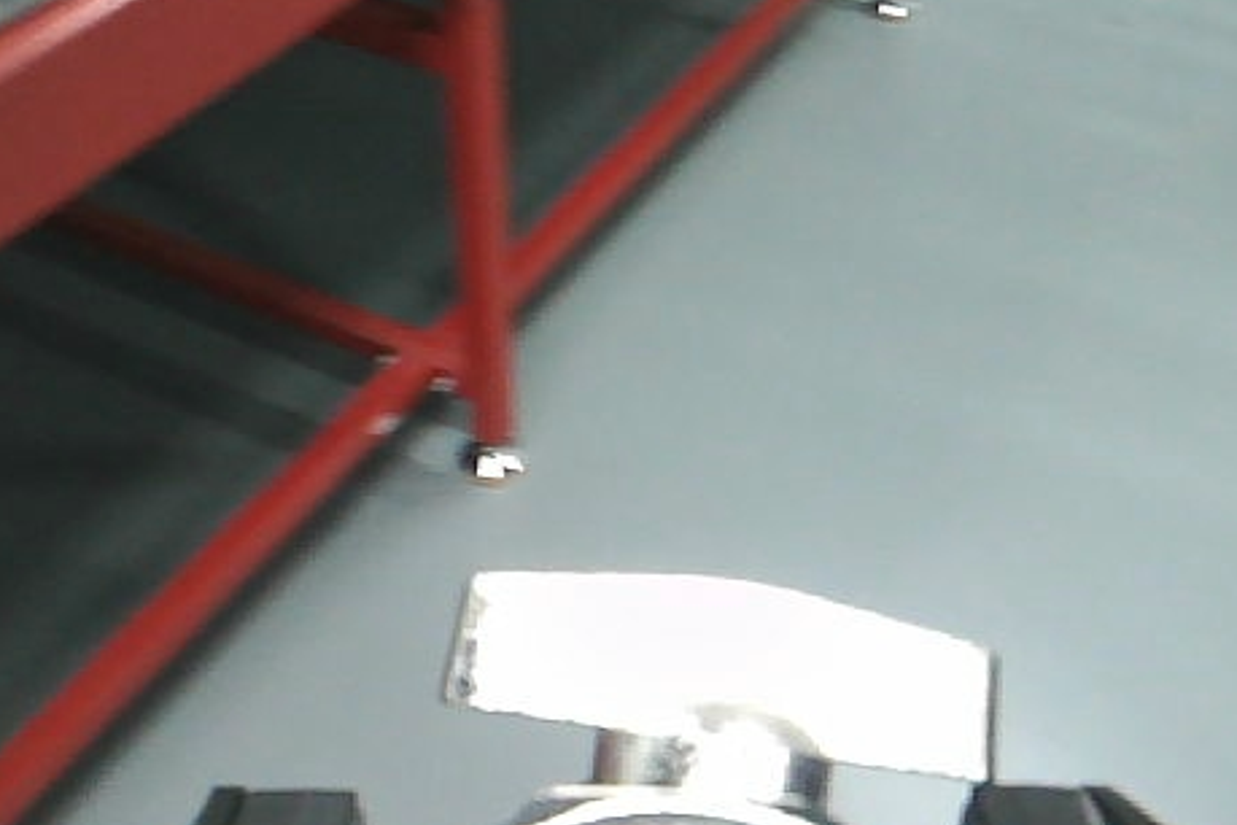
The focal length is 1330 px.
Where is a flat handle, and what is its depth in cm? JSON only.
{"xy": [731, 672], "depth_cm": 20.8}
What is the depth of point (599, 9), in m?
2.45
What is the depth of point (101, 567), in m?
1.52
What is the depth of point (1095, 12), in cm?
241.5
